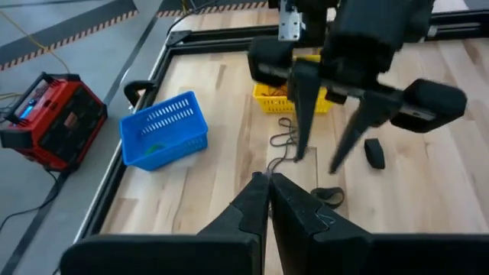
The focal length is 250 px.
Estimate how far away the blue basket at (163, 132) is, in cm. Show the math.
Actual span: about 16.2 cm
Edge pixels: (122, 150), (202, 117)
Apparent span = sqrt((202 - 122)^2 + (150 - 117)^2) = 87 px
Distance from the camera = focal length * actual span / apparent span = 250 * 16.2 / 87 = 46.6 cm
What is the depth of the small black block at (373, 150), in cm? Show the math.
Actual span: about 5.1 cm
Edge pixels: (371, 138), (377, 168)
Apparent span = sqrt((377 - 371)^2 + (168 - 138)^2) = 31 px
Distance from the camera = focal length * actual span / apparent span = 250 * 5.1 / 31 = 41.1 cm
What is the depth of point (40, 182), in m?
1.542
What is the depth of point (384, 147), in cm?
41.9
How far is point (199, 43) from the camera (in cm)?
64.0
